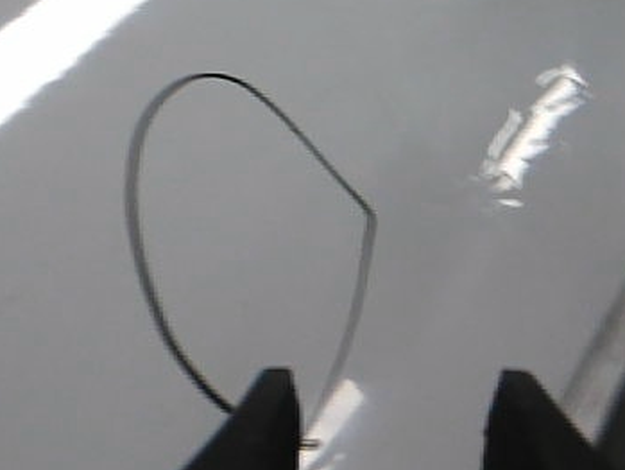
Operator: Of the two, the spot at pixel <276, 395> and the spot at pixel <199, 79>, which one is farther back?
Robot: The farther one is the spot at pixel <199, 79>.
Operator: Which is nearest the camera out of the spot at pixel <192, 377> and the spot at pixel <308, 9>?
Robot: It's the spot at pixel <192, 377>.
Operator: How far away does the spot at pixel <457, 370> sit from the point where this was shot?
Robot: It's roughly 329 mm from the lens.
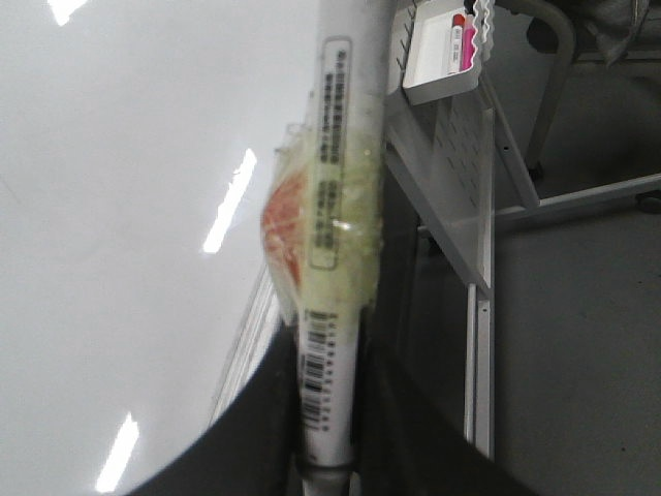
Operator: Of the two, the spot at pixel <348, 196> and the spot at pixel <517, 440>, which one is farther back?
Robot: The farther one is the spot at pixel <517, 440>.
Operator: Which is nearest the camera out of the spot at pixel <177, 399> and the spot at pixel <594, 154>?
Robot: It's the spot at pixel <177, 399>.
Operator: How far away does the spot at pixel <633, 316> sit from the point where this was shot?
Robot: It's roughly 1081 mm from the lens.
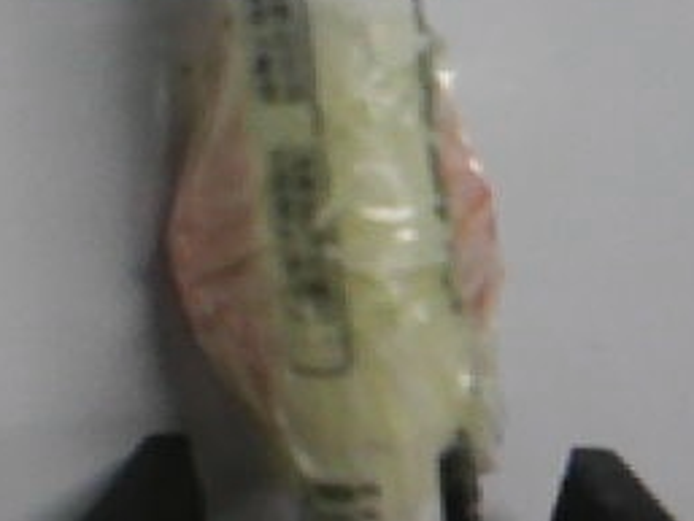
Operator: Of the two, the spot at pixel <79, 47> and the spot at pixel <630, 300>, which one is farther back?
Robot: The farther one is the spot at pixel <630, 300>.
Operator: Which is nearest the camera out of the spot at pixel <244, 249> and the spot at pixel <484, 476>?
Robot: It's the spot at pixel <244, 249>.
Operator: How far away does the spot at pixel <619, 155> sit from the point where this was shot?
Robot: It's roughly 136 mm from the lens.
